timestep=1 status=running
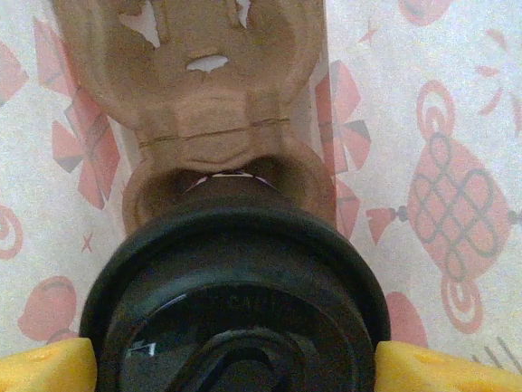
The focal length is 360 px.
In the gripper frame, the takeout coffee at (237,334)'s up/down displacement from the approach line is 1.7 cm up.
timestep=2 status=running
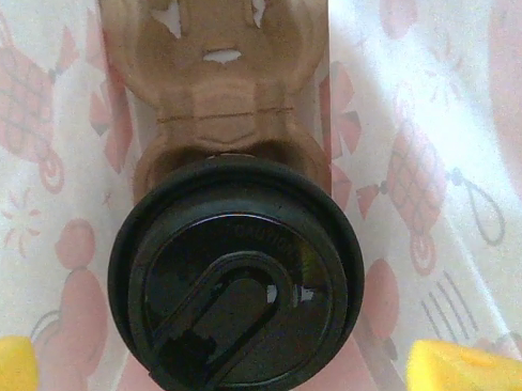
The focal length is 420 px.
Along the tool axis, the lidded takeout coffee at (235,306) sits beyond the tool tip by 3.6 cm.
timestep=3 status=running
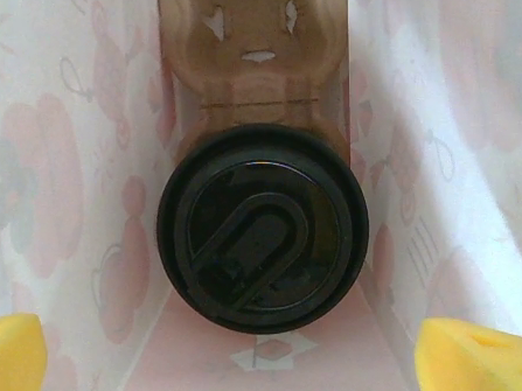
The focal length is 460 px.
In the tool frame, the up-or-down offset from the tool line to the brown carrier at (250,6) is 3.9 cm up.
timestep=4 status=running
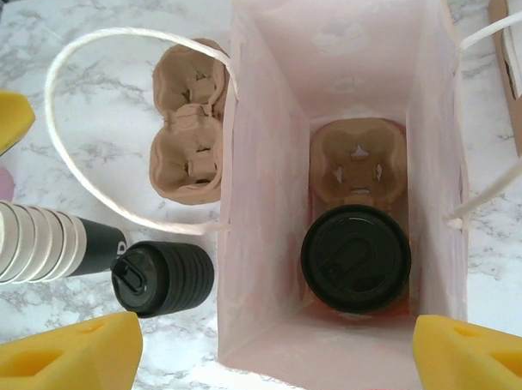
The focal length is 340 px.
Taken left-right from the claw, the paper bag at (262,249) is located 1.1 cm to the left.
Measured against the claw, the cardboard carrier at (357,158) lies right.
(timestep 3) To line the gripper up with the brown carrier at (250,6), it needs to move 1.2 cm to the right.
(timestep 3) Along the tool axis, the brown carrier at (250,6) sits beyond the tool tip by 24.8 cm.
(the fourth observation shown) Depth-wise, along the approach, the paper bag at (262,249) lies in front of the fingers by 12.9 cm.
